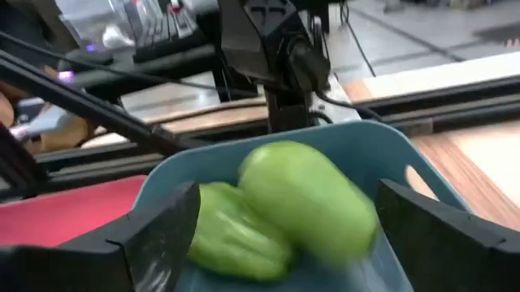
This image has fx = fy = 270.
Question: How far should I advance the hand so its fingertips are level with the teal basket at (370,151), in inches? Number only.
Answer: 4.3

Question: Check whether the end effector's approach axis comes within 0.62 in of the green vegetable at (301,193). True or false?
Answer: False.

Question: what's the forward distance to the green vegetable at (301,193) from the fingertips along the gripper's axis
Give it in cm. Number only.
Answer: 5.7

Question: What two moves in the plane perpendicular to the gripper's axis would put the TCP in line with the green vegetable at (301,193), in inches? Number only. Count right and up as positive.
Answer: (0.5, -1.3)

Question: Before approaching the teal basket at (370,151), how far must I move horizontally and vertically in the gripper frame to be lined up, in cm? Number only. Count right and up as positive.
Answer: (7.9, -2.3)

